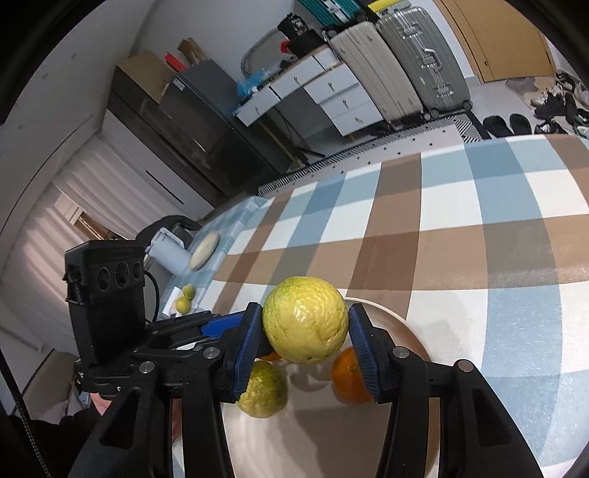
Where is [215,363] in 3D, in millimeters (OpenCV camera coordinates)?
(-33, 40, 71)

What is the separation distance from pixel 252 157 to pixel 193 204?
154.7cm

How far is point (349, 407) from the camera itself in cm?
14.3

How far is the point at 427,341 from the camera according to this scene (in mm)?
142

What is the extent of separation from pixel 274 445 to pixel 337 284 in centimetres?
18.0

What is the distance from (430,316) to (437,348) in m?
0.027

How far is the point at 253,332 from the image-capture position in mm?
98

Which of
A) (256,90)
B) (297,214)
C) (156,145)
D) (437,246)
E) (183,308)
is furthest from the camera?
(156,145)

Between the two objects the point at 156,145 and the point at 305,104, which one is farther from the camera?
the point at 156,145

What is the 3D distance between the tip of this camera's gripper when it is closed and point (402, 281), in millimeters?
106

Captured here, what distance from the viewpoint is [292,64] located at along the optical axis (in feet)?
4.099

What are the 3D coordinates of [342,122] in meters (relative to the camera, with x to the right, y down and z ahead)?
(0.279, -0.985, 1.470)

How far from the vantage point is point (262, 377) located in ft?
0.542

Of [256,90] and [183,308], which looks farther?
[256,90]

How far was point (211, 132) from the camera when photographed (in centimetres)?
182.7

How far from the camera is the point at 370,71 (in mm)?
1031

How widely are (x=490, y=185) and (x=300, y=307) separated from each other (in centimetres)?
22.9

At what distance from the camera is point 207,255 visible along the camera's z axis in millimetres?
853

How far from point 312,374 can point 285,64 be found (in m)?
1.971

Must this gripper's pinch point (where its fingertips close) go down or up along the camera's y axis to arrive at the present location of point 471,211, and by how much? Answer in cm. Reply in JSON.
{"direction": "up", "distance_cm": 7.8}

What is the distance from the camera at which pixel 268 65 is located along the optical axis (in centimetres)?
146.8

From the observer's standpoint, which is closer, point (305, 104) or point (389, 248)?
point (389, 248)

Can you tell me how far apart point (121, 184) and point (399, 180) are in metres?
3.822

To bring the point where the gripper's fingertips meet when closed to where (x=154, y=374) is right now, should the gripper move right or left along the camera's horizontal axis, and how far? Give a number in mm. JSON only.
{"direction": "left", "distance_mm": 55}

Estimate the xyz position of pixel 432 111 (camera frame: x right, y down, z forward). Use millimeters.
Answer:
(857, -959, 1109)

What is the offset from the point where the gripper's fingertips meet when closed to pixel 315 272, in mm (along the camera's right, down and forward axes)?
(11, -15, 142)

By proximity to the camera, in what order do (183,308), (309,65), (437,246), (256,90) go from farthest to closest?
(256,90) > (309,65) > (183,308) > (437,246)
